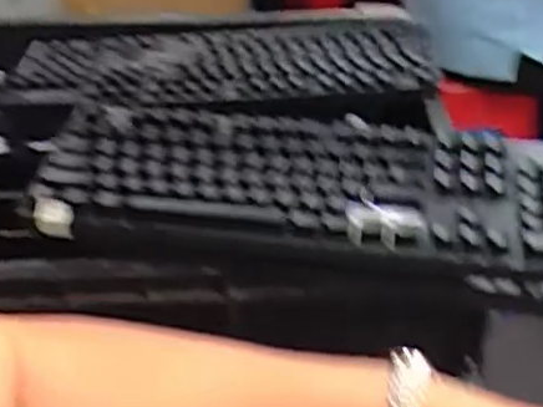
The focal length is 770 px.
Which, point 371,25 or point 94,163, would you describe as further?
point 371,25

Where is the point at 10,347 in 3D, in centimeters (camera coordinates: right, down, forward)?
(-11.9, 6.6, 36.8)

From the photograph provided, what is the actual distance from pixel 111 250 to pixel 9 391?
221 mm

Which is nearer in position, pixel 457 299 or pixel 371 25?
pixel 457 299

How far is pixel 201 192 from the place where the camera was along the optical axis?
568mm

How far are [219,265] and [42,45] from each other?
420 millimetres

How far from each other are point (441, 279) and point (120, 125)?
28.8 centimetres

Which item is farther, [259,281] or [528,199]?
[259,281]

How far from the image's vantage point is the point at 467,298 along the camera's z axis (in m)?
0.553

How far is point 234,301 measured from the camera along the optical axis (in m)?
0.621

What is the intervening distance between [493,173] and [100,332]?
12.57 inches

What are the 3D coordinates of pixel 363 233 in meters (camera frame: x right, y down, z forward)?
(0.065, 0.021, 0.543)

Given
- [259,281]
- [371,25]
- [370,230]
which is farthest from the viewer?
[371,25]

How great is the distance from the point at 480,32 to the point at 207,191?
754mm

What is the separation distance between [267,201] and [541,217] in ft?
0.653

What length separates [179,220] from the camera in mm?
562

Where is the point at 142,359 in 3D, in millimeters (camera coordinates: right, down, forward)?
(-63, 76, 385)

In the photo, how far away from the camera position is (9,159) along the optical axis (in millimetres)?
819

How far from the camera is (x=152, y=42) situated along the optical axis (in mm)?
891

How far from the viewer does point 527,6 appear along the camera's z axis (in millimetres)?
1150

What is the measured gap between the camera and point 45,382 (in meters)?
0.372

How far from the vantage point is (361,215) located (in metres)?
0.549

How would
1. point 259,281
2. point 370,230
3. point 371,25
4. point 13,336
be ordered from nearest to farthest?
1. point 13,336
2. point 370,230
3. point 259,281
4. point 371,25
